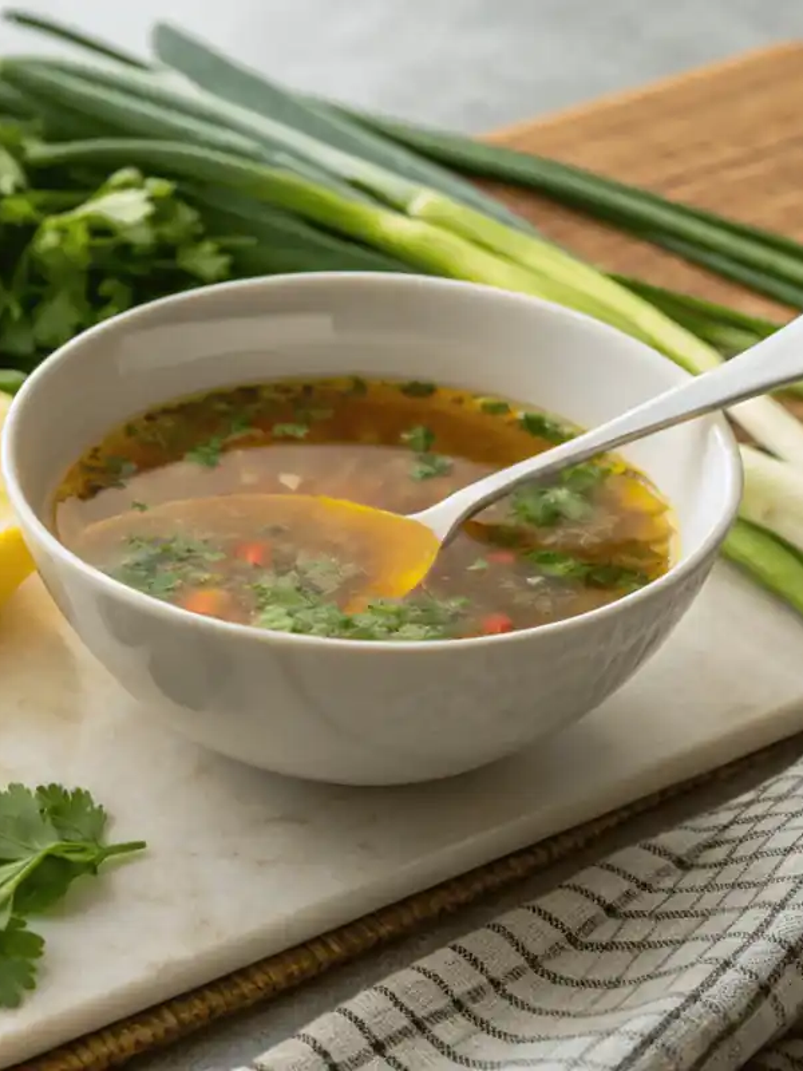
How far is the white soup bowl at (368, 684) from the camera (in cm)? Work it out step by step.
Opposite edges: (6, 490), (740, 490)
Physical span ≈ 15.5 cm
Apparent span = 740 − 6 = 734 px
Focal length ≈ 3700 px
Distance = focal length × physical span / apparent span = 3700 × 15.5 / 734 = 78.1 cm
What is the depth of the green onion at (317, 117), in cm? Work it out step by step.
Opposite edges: (152, 38), (527, 232)
Physical span ≈ 11.5 cm
Apparent span = √((527 − 152)² + (232 − 38)²) = 422 px
Distance = focal length × physical span / apparent span = 3700 × 11.5 / 422 = 100.8 cm
